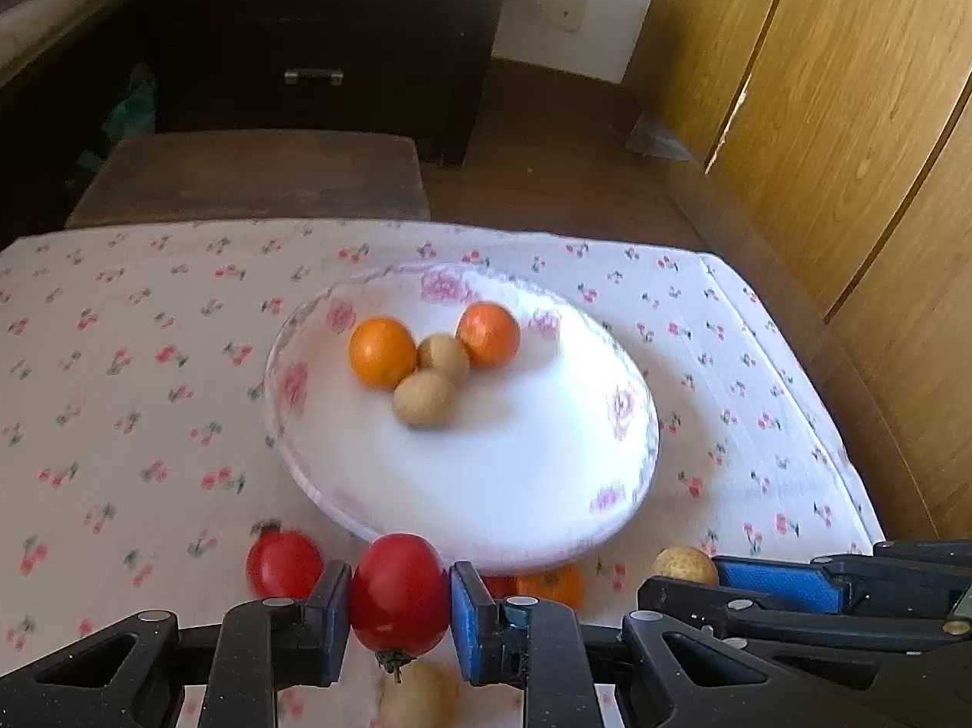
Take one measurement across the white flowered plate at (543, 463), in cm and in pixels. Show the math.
Actual size ≈ 18.1 cm
Edge pixels: (267, 360), (654, 466)
Apparent size = √((654 − 267)² + (466 − 360)²) = 401 px
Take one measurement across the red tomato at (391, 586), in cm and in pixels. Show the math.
Actual size ≈ 3.1 cm
Edge pixels: (368, 548), (429, 649)
Apparent size = √((429 − 368)² + (649 − 548)²) = 118 px
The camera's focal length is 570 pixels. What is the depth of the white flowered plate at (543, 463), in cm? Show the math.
Distance = focal length × actual size / apparent size = 570 × 18.1 / 401 = 25.7 cm
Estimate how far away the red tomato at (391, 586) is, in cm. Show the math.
Distance = focal length × actual size / apparent size = 570 × 3.1 / 118 = 15.0 cm
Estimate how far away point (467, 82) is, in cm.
79.9
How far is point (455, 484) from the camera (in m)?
0.257
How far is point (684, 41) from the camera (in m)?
0.861
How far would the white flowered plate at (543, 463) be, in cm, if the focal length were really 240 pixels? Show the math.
Distance = focal length × actual size / apparent size = 240 × 18.1 / 401 = 10.8 cm
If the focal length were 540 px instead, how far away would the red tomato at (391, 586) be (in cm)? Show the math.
Distance = focal length × actual size / apparent size = 540 × 3.1 / 118 = 14.2 cm
